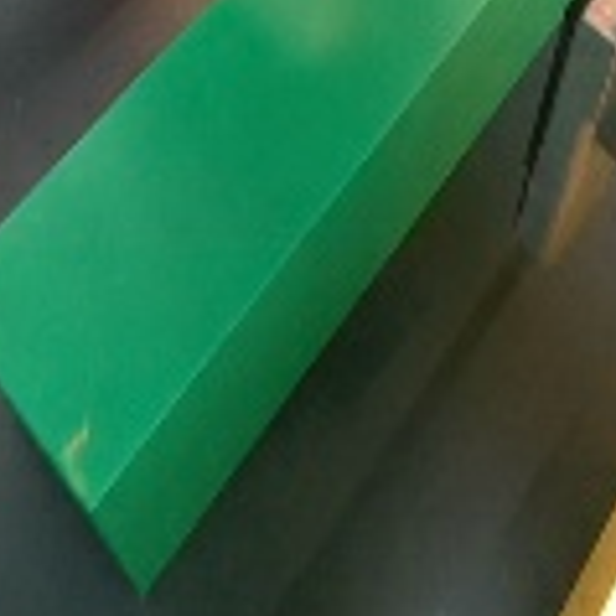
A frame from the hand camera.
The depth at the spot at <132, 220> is 13 centimeters.
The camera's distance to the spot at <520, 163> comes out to 17 centimeters.
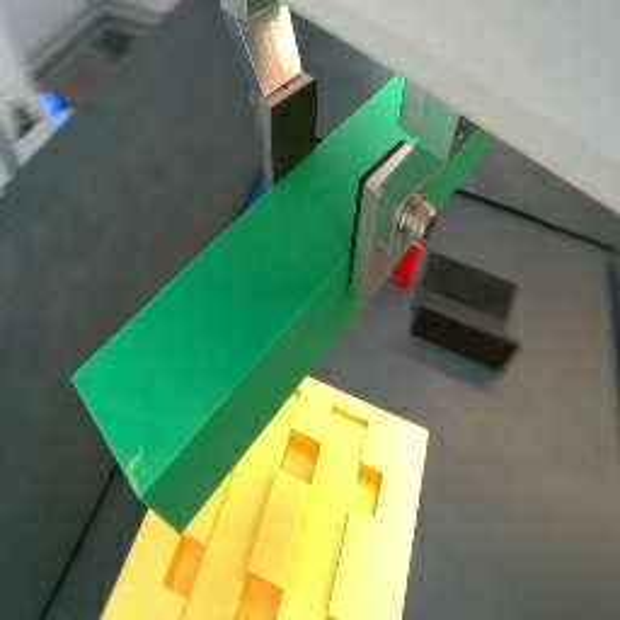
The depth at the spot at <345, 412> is 39 centimeters.
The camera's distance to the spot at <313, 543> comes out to 34 centimeters.
